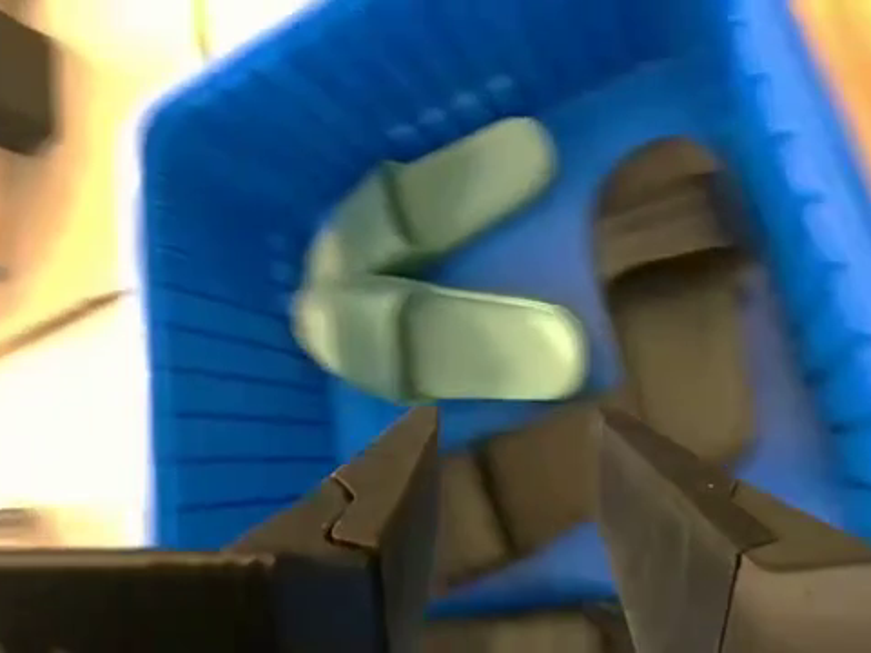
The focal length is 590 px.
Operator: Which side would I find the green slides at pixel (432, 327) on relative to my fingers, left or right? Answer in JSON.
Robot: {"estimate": "left"}
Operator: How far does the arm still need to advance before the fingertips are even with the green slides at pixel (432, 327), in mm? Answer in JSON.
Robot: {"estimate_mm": 357}
